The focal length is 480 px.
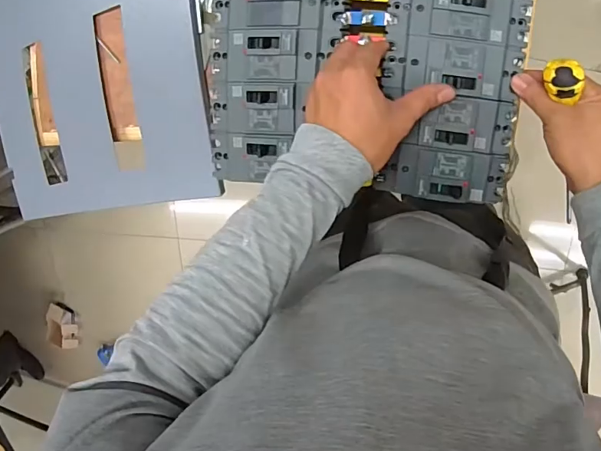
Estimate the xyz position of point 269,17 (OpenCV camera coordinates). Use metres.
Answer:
(-0.036, -0.186, 0.397)

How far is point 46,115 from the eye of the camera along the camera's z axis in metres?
0.63

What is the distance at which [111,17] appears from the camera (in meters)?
0.55

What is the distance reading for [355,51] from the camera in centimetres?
36.7

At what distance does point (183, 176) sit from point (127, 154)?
99 mm

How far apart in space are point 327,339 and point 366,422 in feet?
0.25

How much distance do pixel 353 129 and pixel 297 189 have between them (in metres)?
0.06

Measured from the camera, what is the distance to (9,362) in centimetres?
196.6

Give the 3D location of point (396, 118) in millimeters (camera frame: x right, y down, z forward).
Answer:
(73, -85, 361)

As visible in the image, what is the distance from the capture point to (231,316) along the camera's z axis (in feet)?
1.09

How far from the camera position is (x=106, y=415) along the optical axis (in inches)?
9.99

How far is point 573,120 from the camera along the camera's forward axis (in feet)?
1.11

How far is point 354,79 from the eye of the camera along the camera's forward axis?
345mm

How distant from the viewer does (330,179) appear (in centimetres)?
34.6

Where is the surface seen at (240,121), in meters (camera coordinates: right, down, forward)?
(-0.060, -0.099, 0.444)
